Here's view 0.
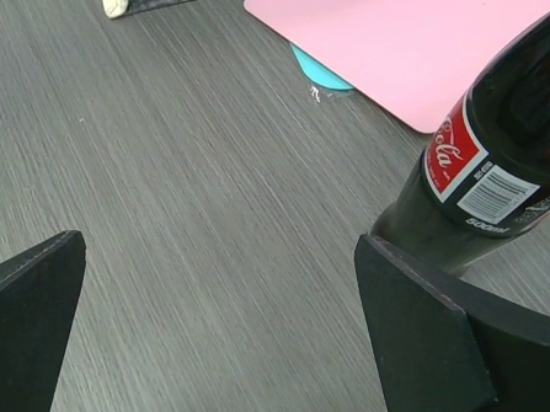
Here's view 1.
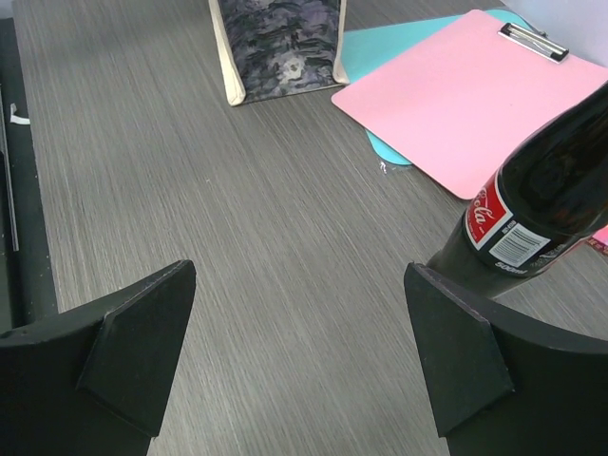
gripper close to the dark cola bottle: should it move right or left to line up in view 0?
right

